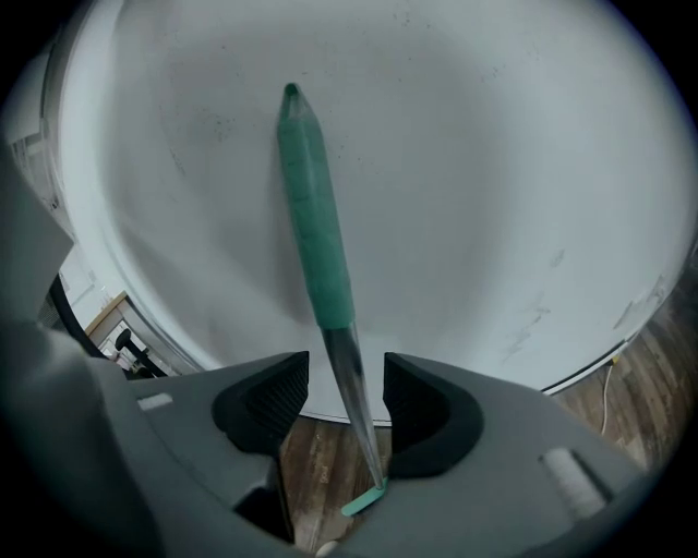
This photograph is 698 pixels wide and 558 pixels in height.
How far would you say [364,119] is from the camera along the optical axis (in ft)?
0.209

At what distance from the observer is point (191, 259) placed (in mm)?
127
